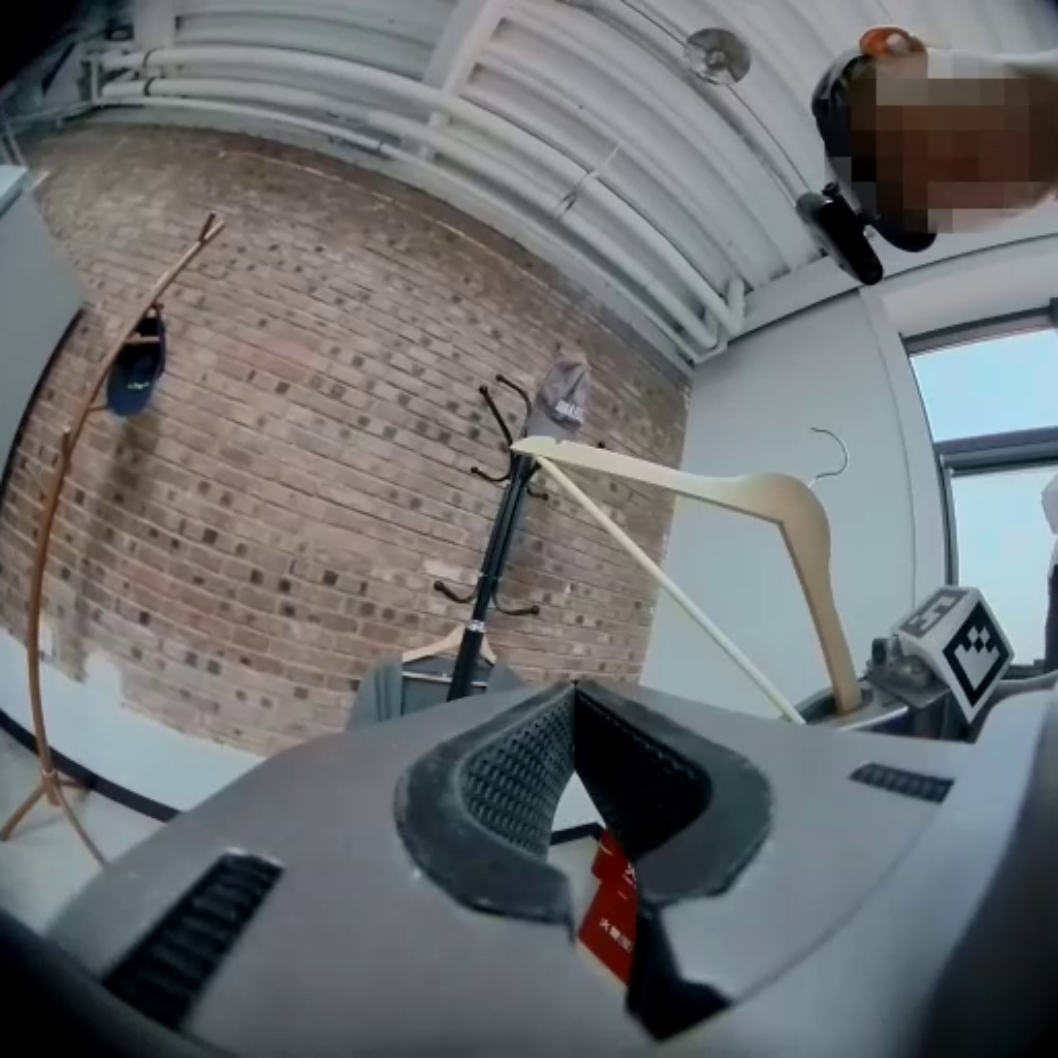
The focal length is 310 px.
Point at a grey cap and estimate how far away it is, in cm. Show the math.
Position in the image: (558, 414)
Edge pixels: (535, 394), (588, 403)
Span in the image = sqrt((588 - 535)**2 + (403 - 394)**2) = 54 px
Physical span ~ 12.7 cm
Distance = focal length * physical span / span in the image = 310 * 12.7 / 54 = 72.9 cm
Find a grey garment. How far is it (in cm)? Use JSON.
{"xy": [389, 695], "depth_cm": 65.0}
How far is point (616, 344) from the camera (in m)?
1.483
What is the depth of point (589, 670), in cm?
126.2
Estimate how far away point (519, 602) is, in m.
1.105
